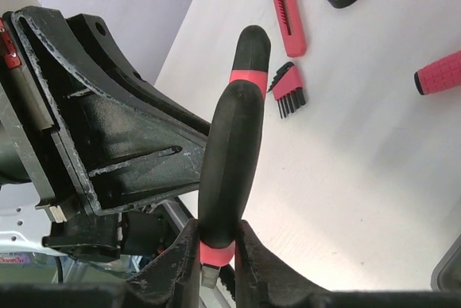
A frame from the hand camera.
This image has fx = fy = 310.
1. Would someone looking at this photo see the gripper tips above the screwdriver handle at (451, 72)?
No.
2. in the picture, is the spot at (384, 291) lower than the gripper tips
Yes.
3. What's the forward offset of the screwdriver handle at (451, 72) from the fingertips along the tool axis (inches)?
The fingertips would come level with the screwdriver handle at (451, 72) after a forward move of 4.5 in.
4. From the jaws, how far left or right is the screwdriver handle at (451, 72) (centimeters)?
Compared with the fingertips, the screwdriver handle at (451, 72) sits off to the side by 16.0 cm right.
